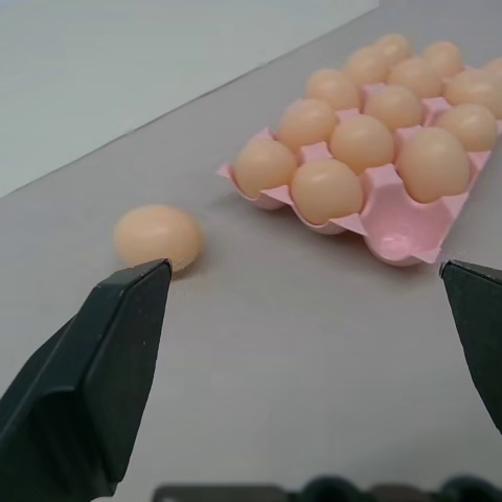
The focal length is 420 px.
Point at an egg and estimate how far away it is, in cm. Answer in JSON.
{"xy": [157, 234], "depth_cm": 20.5}
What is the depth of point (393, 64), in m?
0.330
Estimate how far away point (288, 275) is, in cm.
22.6
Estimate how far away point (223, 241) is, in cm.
24.5
